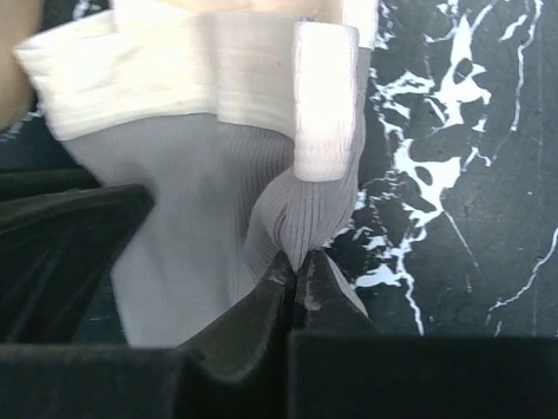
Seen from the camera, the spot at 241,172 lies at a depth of 7.7 in.
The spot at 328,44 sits 4.5 in from the camera.
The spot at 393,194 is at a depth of 8.2 in.
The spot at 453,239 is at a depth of 8.3 in.
